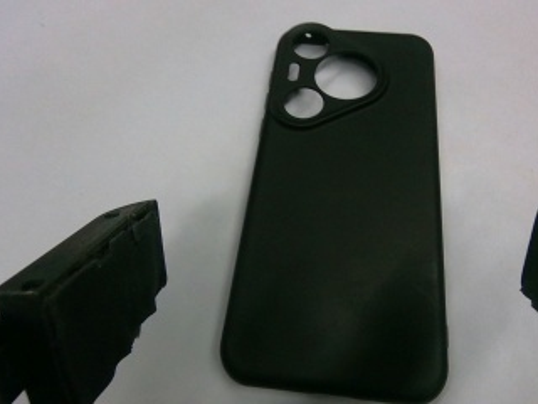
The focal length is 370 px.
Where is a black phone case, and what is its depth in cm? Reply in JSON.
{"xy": [335, 330], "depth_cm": 12.5}
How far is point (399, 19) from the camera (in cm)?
19.8
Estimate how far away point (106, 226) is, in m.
0.073
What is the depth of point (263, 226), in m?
0.141
